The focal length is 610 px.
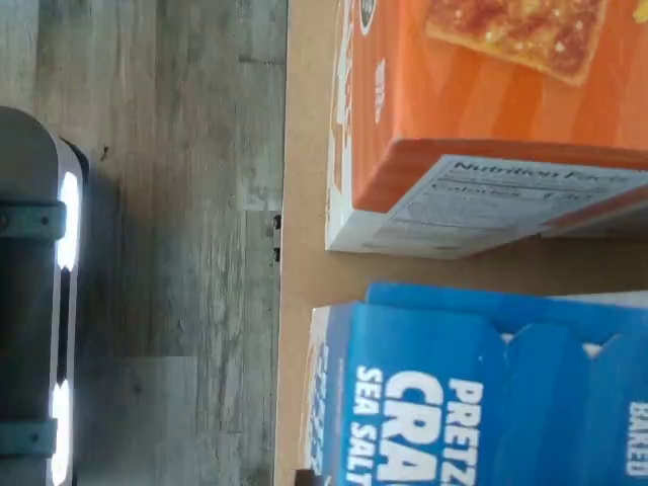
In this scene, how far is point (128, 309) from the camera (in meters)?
1.013

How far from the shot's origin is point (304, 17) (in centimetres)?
33.9

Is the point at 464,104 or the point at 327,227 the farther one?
the point at 327,227

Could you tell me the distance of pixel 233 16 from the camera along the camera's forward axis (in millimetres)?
1075

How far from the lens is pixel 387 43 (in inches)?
5.24

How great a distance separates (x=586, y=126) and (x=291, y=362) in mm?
228

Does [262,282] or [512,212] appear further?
[262,282]

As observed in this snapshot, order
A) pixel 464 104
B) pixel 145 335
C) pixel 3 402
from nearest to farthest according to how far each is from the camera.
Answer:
pixel 464 104
pixel 3 402
pixel 145 335

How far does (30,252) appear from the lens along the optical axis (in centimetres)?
68.4

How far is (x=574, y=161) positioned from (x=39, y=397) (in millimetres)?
682

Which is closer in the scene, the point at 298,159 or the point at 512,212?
the point at 512,212

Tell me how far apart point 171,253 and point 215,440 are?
12.49 inches

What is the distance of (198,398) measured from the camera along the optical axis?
1.009m

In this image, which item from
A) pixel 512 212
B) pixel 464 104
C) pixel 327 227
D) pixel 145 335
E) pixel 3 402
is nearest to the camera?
pixel 464 104

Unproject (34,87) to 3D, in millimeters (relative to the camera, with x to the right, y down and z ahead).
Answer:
(-501, -280, 1034)

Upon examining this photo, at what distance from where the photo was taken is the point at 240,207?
104.6 centimetres

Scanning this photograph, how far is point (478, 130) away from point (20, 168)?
2.274ft

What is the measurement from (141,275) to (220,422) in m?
0.276

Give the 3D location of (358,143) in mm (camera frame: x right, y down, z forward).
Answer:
(8, -33, 180)

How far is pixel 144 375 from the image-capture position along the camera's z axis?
100.5 cm

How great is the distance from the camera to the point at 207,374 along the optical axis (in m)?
1.014

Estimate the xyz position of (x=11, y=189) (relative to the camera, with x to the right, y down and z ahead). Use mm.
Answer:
(-359, -72, 688)

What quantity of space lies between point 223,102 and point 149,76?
0.132m
